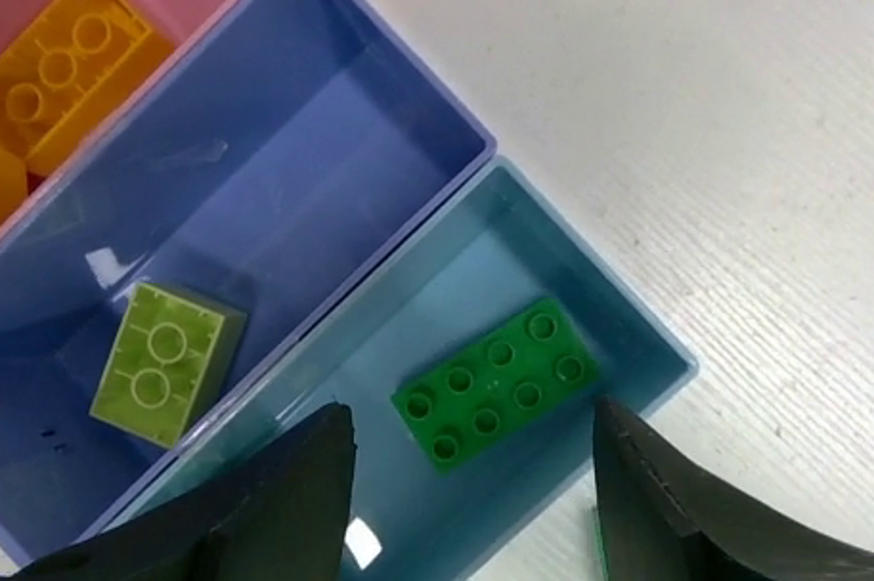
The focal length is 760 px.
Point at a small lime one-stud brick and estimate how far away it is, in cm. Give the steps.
Location: (174, 346)
Edge pixels: (141, 436), (193, 295)
Apparent size = √((193 − 141)² + (436 − 295)²) = 150 px
Real size ≈ 5.0 cm
Depth = focal length × real size ÷ apparent size = 760 × 5.0 ÷ 150 = 25.3 cm
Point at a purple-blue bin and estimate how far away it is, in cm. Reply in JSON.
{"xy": [297, 142], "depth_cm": 26.1}
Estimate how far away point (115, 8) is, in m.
0.245
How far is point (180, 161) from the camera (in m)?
0.229
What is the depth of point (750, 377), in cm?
25.7
